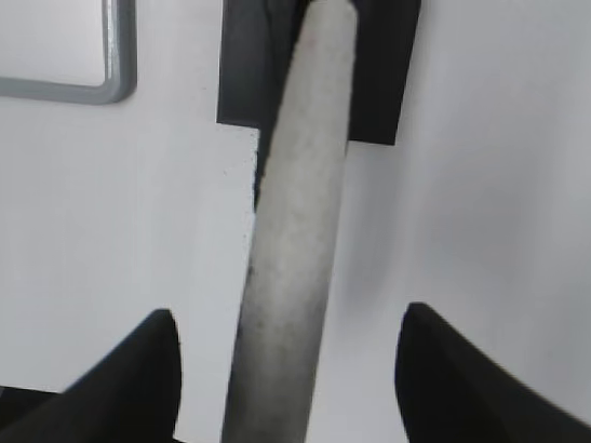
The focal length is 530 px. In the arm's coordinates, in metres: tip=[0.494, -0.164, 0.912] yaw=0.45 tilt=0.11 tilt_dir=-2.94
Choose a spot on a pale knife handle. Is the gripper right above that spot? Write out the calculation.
Pale knife handle: pixel (291, 249)
Where the gripper would land: (289, 350)
Error right in the picture ≈ 0.002 m
Error up in the picture ≈ 0.031 m
Picture right, in the arm's axes = (cos(yaw), sin(yaw)) = (cos(0.45), sin(0.45)) = (0.900, 0.435)
Picture up, in the arm's axes = (-sin(yaw), cos(yaw)) = (-0.435, 0.900)
Move = error right × picture right + error up × picture up = 0.002 × (0.900, 0.435) + 0.031 × (-0.435, 0.900) = (-0.012, 0.029) m
New position = tip + move = (0.494, -0.164) + (-0.012, 0.029) = (0.482, -0.135) m
Distance to move = √((-0.012)² + 0.029²) = 0.031 m
Lined up (within 0.02 m)? 0.031 ≥ 0.02, so no
